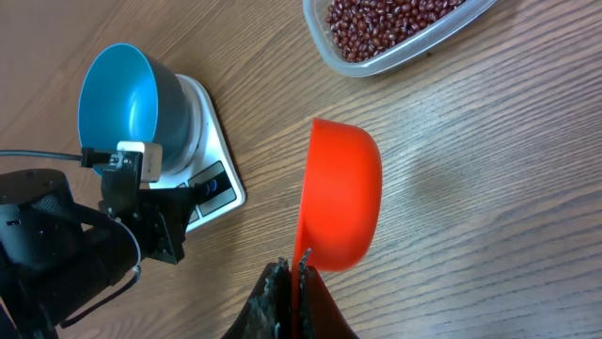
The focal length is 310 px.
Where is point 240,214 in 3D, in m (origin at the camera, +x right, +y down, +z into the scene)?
(-0.077, 0.061, 0.403)

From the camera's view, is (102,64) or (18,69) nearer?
(102,64)

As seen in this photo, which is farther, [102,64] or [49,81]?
[49,81]

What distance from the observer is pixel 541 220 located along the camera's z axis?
0.251m

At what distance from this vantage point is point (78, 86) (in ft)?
1.983

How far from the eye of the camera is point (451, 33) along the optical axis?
22.8 cm

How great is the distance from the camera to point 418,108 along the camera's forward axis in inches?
11.78

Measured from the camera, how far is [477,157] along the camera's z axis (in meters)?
0.274

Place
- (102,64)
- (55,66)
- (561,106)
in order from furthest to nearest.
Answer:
(55,66)
(102,64)
(561,106)

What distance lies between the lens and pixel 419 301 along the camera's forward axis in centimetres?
29.5

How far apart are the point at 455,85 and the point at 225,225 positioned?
31.9 centimetres

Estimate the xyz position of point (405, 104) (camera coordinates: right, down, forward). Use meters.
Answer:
(0.107, -0.064, 0.305)

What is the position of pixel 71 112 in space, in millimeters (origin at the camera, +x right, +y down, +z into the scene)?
(-464, -113, 617)

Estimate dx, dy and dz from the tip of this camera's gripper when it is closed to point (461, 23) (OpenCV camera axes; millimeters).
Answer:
(120, -142, 128)

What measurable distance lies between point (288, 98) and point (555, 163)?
26.7 cm

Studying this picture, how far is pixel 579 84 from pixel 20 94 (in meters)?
0.973

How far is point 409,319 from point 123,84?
45.8 centimetres

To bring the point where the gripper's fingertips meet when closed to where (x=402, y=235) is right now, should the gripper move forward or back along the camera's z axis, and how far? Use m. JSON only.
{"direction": "forward", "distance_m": 0.209}

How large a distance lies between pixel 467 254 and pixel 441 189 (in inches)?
2.45

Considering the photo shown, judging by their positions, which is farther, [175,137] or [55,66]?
[55,66]

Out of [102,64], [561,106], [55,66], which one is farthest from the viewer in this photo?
[55,66]

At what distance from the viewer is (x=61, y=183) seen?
0.231 metres

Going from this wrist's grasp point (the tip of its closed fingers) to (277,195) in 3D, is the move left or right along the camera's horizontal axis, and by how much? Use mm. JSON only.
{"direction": "left", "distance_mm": 26}

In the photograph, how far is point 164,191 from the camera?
1.149 ft

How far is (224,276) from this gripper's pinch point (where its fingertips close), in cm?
35.3

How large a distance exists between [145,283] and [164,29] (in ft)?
1.348

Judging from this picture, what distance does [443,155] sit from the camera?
287 mm
